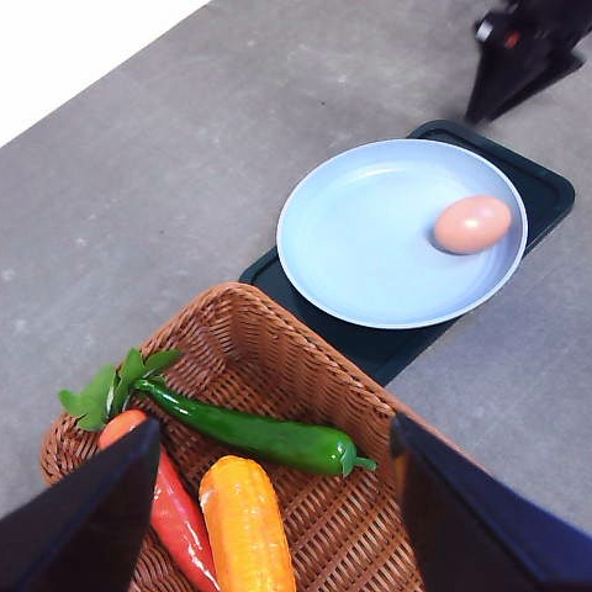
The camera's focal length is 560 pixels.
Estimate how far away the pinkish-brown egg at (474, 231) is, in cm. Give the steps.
Real size ≈ 4.7 cm
Edges: (463, 198), (481, 251)
Apparent size = sqrt((481 - 463)^2 + (251 - 198)^2) = 56 px
Distance from the camera = focal length * real size / apparent size = 560 * 4.7 / 56 = 47.0 cm
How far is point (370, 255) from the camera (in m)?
0.490
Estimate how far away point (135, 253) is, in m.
0.566
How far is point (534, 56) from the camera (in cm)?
47.1
